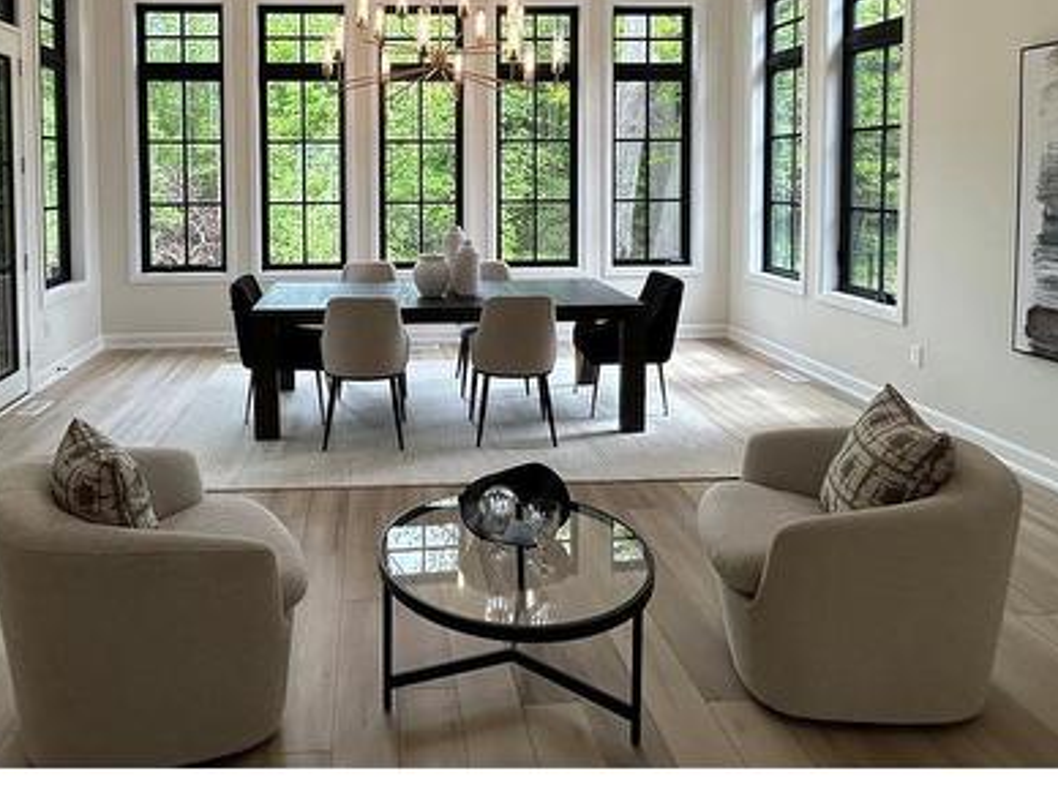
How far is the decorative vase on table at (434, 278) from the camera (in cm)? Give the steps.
Edge pixels: (432, 253), (432, 298)
Actual size: about 26.0 cm
Size in pixels = 298 - 253 = 45 px
Focal length: about 1030 px
Depth = focal length * actual size / size in pixels = 1030 * 26.0 / 45 = 595.1 cm
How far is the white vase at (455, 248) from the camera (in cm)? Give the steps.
Edge pixels: (465, 231), (446, 263)
Actual size: about 21.5 cm
Size in pixels = sqrt((465 - 446)^2 + (263 - 231)^2) = 37 px
Depth = focal length * actual size / size in pixels = 1030 * 21.5 / 37 = 598.5 cm
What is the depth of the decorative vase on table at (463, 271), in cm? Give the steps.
Edge pixels: (467, 239), (466, 297)
Actual size: about 33.0 cm
Size in pixels = sqrt((467 - 466)^2 + (297 - 239)^2) = 58 px
Depth = focal length * actual size / size in pixels = 1030 * 33.0 / 58 = 586.0 cm
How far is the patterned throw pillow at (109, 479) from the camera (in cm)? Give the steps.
Edge pixels: (85, 420), (86, 521)
Actual size: about 24.1 cm
Size in pixels = sqrt((86 - 85)^2 + (521 - 420)^2) = 101 px
Depth = focal length * actual size / size in pixels = 1030 * 24.1 / 101 = 245.8 cm
